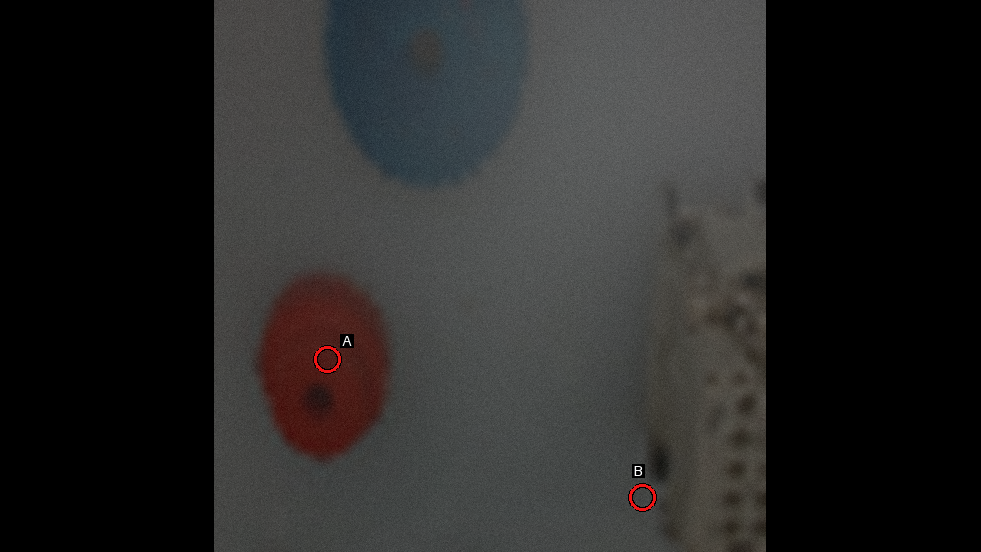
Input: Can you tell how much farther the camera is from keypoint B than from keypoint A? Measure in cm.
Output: 4
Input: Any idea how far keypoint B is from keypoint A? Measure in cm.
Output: 15
